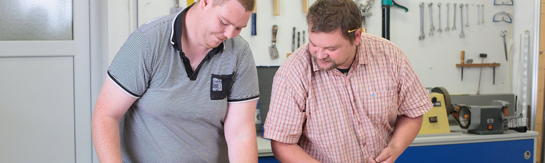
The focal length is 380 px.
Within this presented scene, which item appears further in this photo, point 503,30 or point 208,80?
point 503,30

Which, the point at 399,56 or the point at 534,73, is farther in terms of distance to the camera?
the point at 534,73

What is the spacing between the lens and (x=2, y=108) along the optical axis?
2273mm

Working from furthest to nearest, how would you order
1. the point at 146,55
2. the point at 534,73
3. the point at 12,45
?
1. the point at 534,73
2. the point at 12,45
3. the point at 146,55

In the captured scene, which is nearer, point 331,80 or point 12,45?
point 331,80

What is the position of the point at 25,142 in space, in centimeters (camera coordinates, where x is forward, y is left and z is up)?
(232, 152, -38)

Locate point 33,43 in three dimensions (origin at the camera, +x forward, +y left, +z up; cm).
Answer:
(227, 143, 23)

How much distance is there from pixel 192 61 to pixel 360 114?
2.23ft

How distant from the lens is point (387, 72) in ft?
4.93

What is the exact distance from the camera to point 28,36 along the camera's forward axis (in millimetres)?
2268

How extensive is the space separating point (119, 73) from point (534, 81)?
337cm

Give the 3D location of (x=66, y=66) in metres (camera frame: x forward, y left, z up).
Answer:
(2.38, 1.30, 0.09)

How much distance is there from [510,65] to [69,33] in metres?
3.51

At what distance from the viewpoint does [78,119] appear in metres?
2.43

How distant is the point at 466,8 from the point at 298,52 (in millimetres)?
2360

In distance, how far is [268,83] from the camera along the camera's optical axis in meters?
2.55

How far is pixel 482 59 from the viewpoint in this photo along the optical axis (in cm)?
327

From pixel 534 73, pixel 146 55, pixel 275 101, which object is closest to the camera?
pixel 146 55

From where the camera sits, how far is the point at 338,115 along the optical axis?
1434 millimetres

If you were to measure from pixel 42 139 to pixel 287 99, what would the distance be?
1.81 m

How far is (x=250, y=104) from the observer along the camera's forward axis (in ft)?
4.23

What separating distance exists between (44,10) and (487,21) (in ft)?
11.1

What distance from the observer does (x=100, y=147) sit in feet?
3.70
